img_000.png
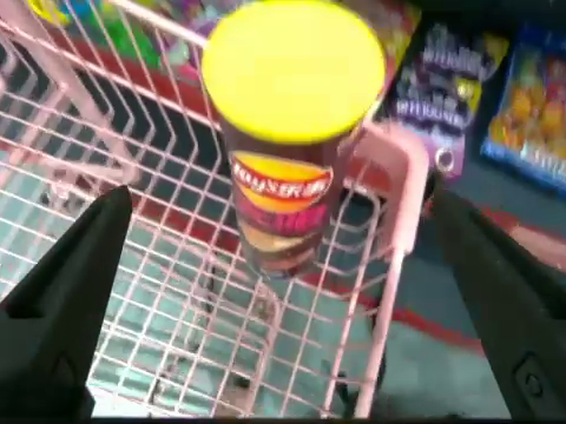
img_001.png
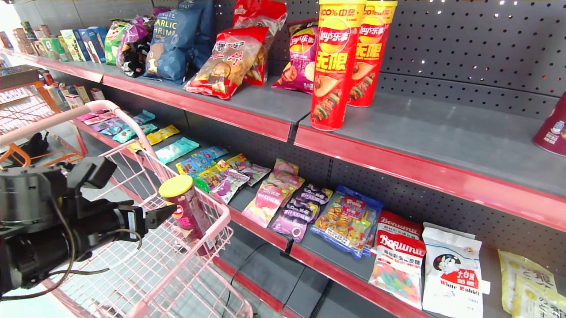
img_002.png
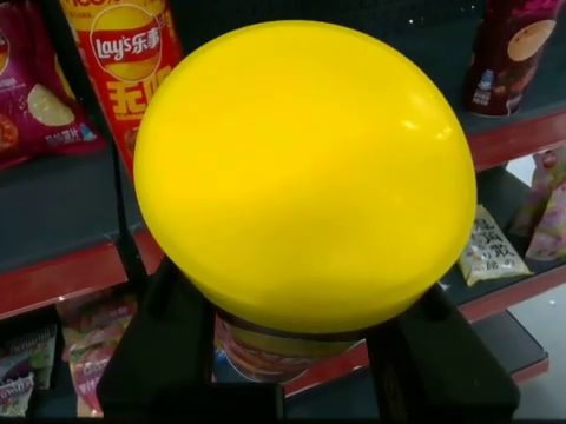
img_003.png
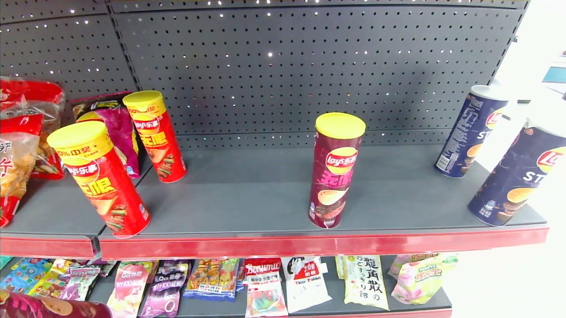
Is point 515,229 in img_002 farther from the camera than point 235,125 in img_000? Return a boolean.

true

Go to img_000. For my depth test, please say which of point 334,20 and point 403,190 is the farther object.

point 403,190

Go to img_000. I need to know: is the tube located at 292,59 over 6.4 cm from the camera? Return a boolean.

true

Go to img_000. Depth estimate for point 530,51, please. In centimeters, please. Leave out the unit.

53.6

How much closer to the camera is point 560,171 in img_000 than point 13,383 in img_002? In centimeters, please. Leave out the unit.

10.9

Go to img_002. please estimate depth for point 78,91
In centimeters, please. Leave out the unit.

47.9

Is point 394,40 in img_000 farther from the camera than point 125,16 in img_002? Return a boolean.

true

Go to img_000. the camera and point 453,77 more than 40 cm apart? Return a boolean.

true

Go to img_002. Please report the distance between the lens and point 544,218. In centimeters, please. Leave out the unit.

73.7

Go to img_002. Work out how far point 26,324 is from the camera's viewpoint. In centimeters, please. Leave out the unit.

68.2

